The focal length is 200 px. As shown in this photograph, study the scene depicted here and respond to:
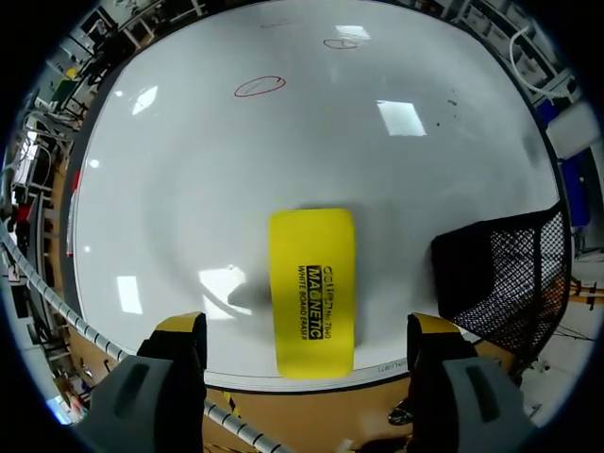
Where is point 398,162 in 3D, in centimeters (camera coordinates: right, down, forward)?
(7.3, -5.4, 14.0)

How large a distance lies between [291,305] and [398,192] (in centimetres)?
11.1

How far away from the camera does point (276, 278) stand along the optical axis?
111mm

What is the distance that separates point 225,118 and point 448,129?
21.5 cm

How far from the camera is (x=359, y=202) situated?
5.46 inches

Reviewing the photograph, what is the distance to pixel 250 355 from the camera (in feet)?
0.433

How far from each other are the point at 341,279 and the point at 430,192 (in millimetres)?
104

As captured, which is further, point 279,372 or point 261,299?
point 261,299

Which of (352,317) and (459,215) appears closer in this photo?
(352,317)

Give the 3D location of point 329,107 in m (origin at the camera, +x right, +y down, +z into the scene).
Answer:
(0.020, -0.106, 0.146)

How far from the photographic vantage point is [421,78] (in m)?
0.148

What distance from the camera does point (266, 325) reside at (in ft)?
0.438

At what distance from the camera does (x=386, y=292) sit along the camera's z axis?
0.436 ft

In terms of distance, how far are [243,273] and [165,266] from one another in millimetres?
77

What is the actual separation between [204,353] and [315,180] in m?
0.128

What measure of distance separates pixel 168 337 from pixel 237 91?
20.4 cm

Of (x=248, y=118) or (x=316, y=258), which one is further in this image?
(x=248, y=118)

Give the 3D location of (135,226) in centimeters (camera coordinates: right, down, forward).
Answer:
(-17.1, -0.4, 14.3)

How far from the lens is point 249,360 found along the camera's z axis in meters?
0.131

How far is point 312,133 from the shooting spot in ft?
0.472

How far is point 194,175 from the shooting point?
145 mm
